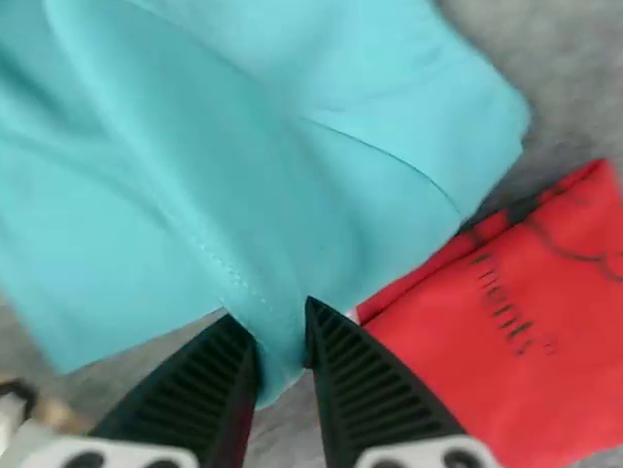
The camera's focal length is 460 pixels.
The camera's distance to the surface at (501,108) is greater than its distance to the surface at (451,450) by 13.5 cm.
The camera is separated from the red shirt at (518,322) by 23.4 cm.
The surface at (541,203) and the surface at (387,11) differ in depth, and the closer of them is the surface at (387,11).
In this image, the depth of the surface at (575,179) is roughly 23.2 cm.
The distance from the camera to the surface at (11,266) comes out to 23.0 cm.
